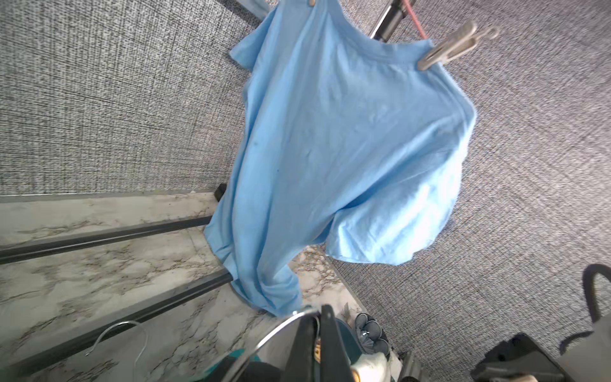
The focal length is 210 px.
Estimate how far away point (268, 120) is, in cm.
42.3
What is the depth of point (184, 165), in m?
0.58
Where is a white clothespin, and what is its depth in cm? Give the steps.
Position in the image: (461, 41)
Endpoints: (450, 33), (462, 55)
Size in pixels = sqrt((462 - 450)**2 + (55 - 33)**2) = 25 px
Real size ~ 2.8 cm
Distance from the camera = focal length * real size / size in pixels = 210 * 2.8 / 25 = 23.5 cm
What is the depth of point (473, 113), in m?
0.23
